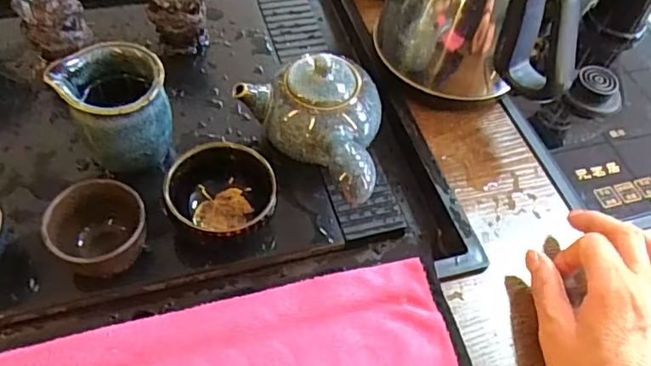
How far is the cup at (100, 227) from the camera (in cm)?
36.7
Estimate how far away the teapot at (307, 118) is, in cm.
41.7
